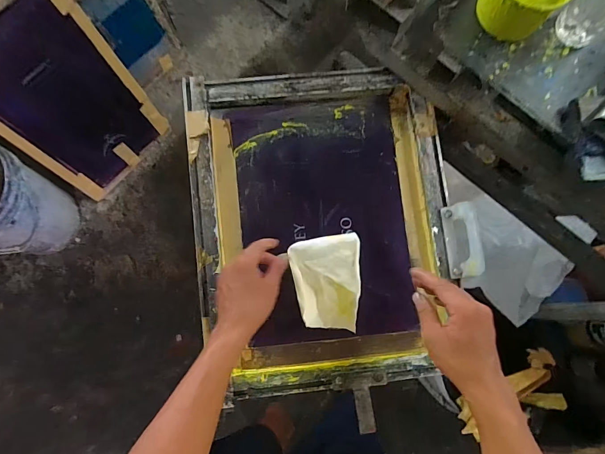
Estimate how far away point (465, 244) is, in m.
0.543
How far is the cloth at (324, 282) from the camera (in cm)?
53.8
